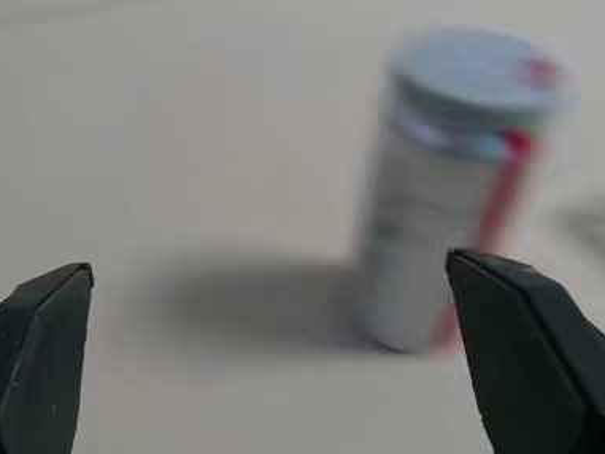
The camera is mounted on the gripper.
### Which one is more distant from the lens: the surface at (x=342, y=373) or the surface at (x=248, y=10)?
surface at (x=248, y=10)

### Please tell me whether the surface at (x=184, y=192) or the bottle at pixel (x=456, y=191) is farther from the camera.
surface at (x=184, y=192)

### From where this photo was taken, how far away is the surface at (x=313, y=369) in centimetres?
23.8

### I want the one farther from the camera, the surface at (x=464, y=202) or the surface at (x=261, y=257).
surface at (x=261, y=257)

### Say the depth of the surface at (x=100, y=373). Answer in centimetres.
22.3

